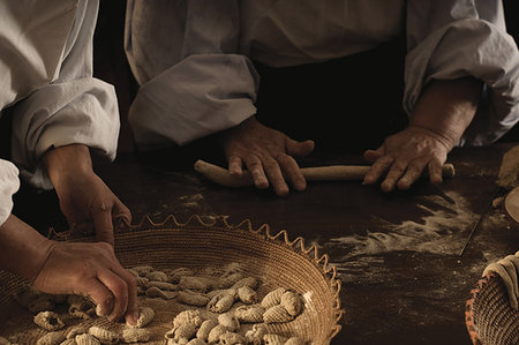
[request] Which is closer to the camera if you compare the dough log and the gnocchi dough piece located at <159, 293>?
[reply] The gnocchi dough piece, it seems.
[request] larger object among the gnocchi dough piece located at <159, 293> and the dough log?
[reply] I'd go with the dough log.
